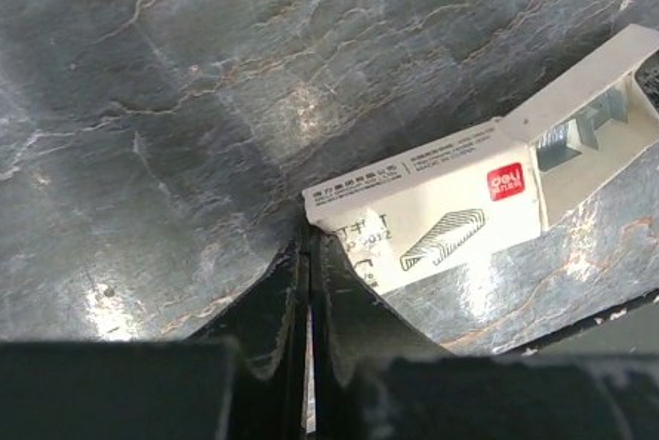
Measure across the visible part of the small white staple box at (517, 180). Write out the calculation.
Real size: about 3.1 cm
Opposite edges: (488, 122), (543, 232)
Size in the image = sqrt((543 - 488)^2 + (232 - 122)^2) = 123 px
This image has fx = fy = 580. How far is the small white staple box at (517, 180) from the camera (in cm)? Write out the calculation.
Distance = focal length * real size / size in the image = 580 * 3.1 / 123 = 14.6 cm
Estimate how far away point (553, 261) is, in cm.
19.6
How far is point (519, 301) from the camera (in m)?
0.200
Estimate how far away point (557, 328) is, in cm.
21.7
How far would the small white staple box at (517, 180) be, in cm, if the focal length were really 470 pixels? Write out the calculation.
Distance = focal length * real size / size in the image = 470 * 3.1 / 123 = 11.8 cm
